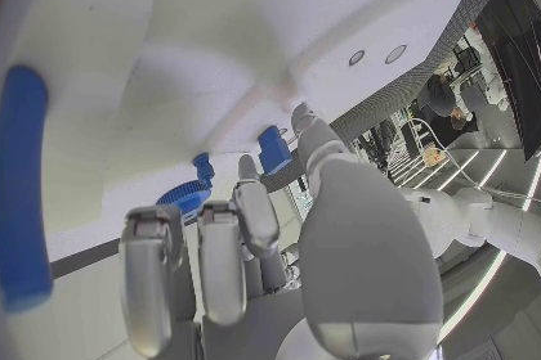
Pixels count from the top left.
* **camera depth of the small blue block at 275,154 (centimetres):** 13
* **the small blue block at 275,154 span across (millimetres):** 23
